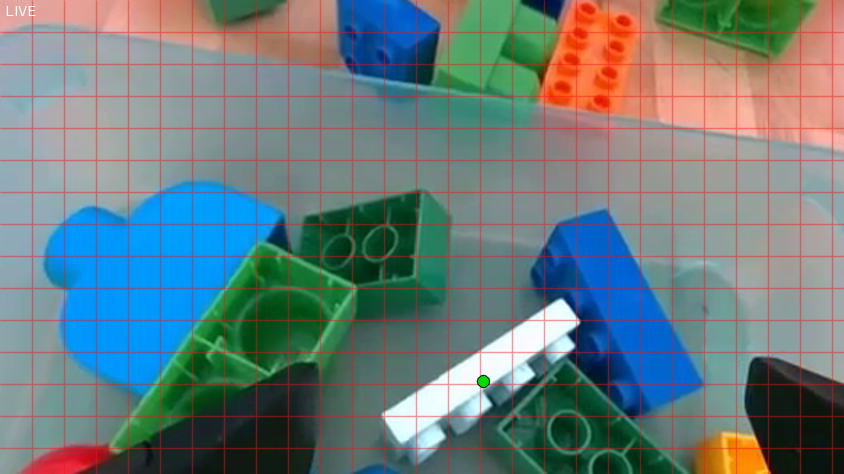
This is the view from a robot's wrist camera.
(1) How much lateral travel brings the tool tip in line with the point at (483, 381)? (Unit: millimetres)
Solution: Estimate: 8 millimetres left.
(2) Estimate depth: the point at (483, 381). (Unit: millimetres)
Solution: It's 172 millimetres away.
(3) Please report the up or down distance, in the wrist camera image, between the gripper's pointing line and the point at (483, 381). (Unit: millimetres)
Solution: Go 32 millimetres down.
